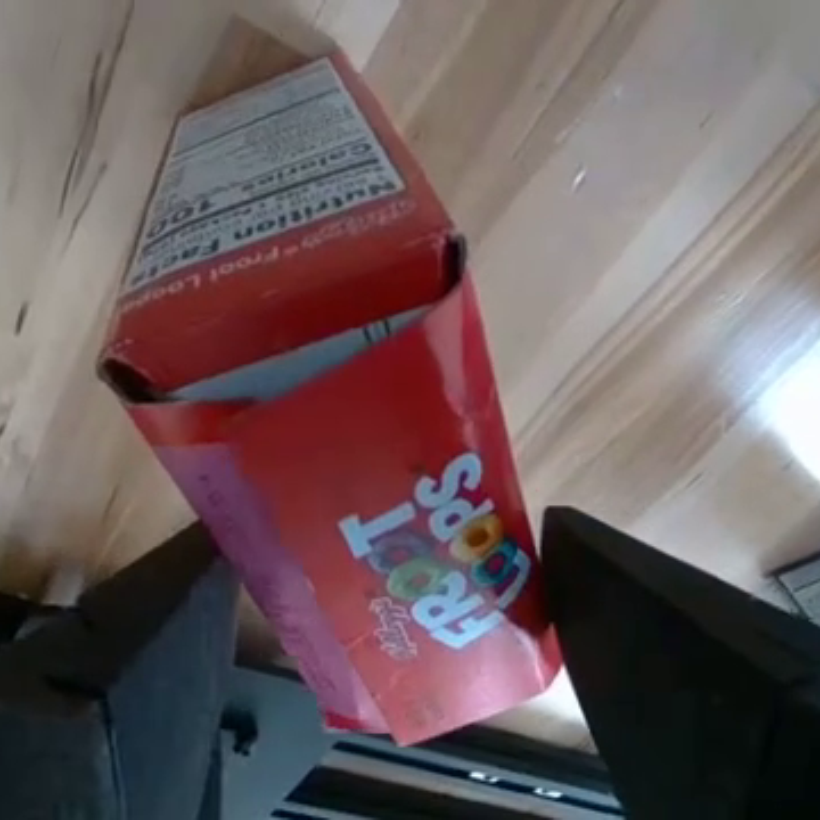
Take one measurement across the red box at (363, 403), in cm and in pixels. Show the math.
Physical size ≈ 3.8 cm
Opposite edges: (193, 509), (484, 330)
Apparent size = √((484 − 193)² + (509 − 330)²) = 342 px
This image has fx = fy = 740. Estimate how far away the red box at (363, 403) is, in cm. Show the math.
Distance from the camera = focal length × physical size ÷ apparent size = 740 × 3.8 ÷ 342 = 8.2 cm
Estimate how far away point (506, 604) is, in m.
0.09
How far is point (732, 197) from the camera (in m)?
0.20
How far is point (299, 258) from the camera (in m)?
0.08
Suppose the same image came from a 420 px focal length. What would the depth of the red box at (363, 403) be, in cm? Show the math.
Distance from the camera = focal length × physical size ÷ apparent size = 420 × 3.8 ÷ 342 = 4.7 cm
